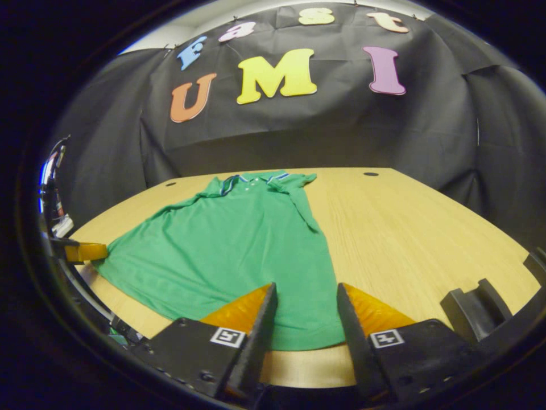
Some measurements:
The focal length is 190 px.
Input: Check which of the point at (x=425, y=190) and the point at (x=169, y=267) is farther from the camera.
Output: The point at (x=425, y=190)
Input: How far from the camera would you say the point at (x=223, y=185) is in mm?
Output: 513 mm
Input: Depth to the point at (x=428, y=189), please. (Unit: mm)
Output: 378 mm
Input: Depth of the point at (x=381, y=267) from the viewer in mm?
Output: 174 mm
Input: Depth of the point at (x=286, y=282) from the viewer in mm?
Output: 180 mm
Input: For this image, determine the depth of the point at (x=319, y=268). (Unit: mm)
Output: 193 mm
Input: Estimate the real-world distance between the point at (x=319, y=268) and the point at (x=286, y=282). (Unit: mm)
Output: 43 mm
